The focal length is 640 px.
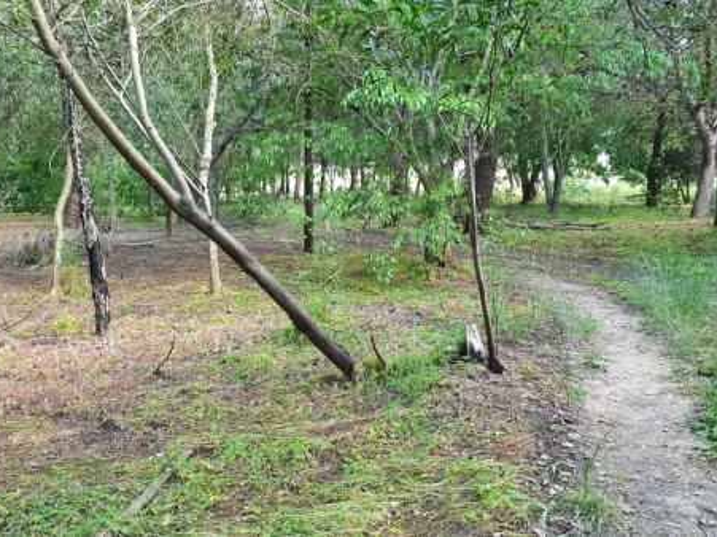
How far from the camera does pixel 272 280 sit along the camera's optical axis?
424 centimetres

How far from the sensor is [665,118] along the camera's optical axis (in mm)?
19804

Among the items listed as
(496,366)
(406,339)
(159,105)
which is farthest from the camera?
(159,105)

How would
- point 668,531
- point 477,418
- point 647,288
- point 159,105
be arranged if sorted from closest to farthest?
point 668,531, point 477,418, point 647,288, point 159,105

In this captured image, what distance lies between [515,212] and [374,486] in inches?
814

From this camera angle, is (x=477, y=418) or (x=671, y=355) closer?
(x=477, y=418)

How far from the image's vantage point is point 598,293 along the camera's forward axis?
8522 mm

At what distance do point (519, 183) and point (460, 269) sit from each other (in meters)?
29.6

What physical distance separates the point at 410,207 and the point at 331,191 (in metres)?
1.12

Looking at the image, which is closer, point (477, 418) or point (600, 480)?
point (600, 480)

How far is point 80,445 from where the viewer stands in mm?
3946

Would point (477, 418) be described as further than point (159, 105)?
No

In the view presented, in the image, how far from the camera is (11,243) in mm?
15846

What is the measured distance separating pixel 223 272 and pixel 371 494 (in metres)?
8.23

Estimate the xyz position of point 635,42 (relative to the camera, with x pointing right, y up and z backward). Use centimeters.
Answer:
(375, 308, -884)

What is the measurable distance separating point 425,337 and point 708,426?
2598 mm

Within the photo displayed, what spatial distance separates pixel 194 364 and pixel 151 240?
11496 millimetres

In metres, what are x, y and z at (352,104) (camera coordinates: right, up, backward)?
(-0.08, 2.10, -8.15)

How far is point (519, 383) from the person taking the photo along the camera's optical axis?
183 inches

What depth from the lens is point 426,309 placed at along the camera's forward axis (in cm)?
750

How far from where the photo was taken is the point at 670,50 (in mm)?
10065

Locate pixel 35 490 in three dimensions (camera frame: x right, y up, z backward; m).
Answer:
(-1.71, -1.17, -3.30)

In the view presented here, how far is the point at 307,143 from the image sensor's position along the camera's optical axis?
9398 millimetres
